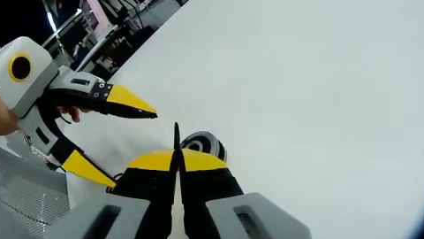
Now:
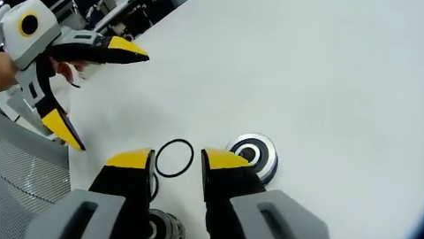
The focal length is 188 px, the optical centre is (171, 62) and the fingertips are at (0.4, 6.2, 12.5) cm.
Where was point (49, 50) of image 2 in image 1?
[46, 93]
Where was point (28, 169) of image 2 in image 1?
[33, 197]
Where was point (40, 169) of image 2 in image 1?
[45, 196]
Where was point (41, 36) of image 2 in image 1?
[36, 79]
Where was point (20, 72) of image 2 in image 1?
[21, 119]
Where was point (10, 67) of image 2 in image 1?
[8, 115]
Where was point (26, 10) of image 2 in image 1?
[16, 51]
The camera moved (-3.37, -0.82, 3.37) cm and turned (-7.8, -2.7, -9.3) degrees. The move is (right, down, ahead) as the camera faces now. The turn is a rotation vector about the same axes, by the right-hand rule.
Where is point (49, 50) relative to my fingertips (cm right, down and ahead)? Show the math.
Same point in image 1: (46, 93)
Lens distortion: too large to triangulate
Estimated depth ≈ 20.5 cm
Right of the camera ≈ -15.8 cm
Down from the camera ≈ -1.6 cm
Offset = (right, down, depth) - fingertips = (-15.8, -1.6, 20.5) - (0.4, 6.2, 12.5) = (-16.2, -7.8, 8.0) cm
Between the fingers? no
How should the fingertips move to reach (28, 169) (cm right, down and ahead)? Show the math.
Same point in image 1: (33, 197)
Lens distortion: too large to triangulate
Estimated depth ≈ 19.8 cm
Right of the camera ≈ -23.0 cm
Down from the camera ≈ 17.3 cm
Offset = (right, down, depth) - fingertips = (-23.0, 17.3, 19.8) - (0.4, 6.2, 12.5) = (-23.4, 11.1, 7.3) cm
Between the fingers? no
